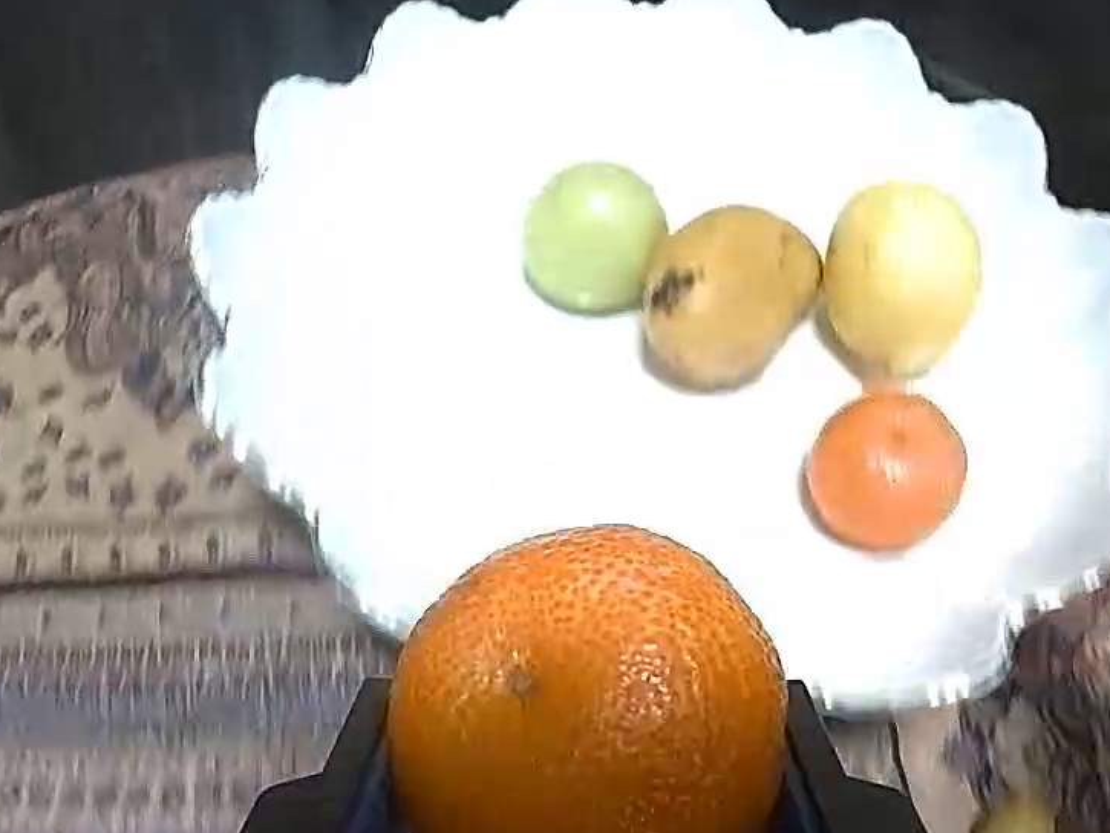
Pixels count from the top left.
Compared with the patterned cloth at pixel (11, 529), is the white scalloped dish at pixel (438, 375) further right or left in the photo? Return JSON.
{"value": "right"}
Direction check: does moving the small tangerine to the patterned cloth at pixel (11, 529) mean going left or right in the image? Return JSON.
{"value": "left"}
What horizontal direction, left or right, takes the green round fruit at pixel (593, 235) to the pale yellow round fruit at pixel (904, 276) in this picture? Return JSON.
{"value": "right"}
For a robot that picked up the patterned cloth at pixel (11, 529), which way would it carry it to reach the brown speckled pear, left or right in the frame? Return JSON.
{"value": "right"}
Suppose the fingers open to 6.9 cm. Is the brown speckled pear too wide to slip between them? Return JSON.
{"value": false}
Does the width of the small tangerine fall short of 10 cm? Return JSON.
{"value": true}
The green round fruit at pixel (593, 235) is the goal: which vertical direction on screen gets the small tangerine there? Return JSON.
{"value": "up"}
